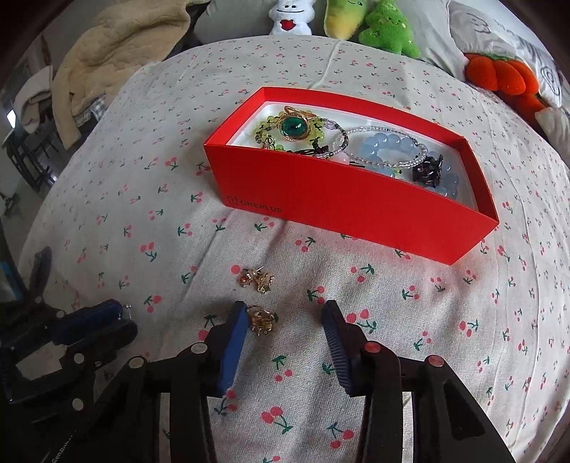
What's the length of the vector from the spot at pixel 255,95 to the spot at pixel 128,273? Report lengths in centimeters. Roughly 16.7 centimetres.
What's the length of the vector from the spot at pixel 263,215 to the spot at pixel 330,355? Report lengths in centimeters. Roughly 10.1 centimetres.
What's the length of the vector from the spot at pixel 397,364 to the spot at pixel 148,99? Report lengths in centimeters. Roughly 53.2 centimetres.
